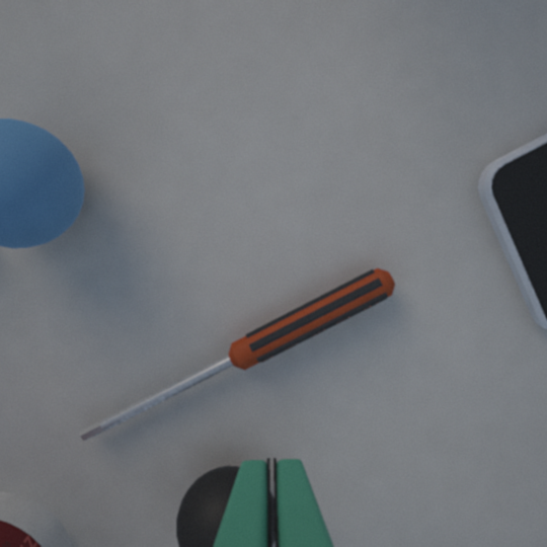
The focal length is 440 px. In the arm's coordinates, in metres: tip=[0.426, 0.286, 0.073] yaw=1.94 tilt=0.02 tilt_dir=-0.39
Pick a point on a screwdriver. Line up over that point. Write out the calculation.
Screwdriver: at (271, 338)
Where the gripper would land: (272, 376)
Gap right in the image ≈ 0.001 m
Gap up in the image ≈ 0.021 m
Image right, in the arm's axes = (cos(yaw), sin(yaw)) = (cos(1.94), sin(1.94)) = (-0.361, 0.933)
Image up, in the arm's axes = (-sin(yaw), cos(yaw)) = (-0.933, -0.361)
Move = gap right × image right + gap up × image up = 0.001 × (-0.361, 0.933) + 0.021 × (-0.933, -0.361) = (-0.020, -0.007) m
New position = tip + move = (0.426, 0.286) + (-0.020, -0.007) = (0.406, 0.279) m
Length of the move = √((-0.020)² + (-0.007)²) = 0.021 m
Lined up before moving (within 0.02 m)? 0.021 ≥ 0.02, so no
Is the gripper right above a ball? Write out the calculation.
Ball: at (208, 508)
Where the gripper would land: (272, 376)
Gap right in the image ≈ -0.024 m
Gap up in the image ≈ -0.036 m
Image right, in the arm's axes = (cos(yaw), sin(yaw)) = (cos(1.94), sin(1.94)) = (-0.361, 0.933)
Image up, in the arm's axes = (-sin(yaw), cos(yaw)) = (-0.933, -0.361)
Move = gap right × image right + gap up × image up = -0.024 × (-0.361, 0.933) + (-0.036) × (-0.933, -0.361) = (0.042, -0.009) m
New position = tip + move = (0.426, 0.286) + (0.042, -0.009) = (0.468, 0.277) m
Length of the move = √(0.042² + (-0.009)²) = 0.043 m
Lined up (within 0.02 m)? 0.043 ≥ 0.02, so no
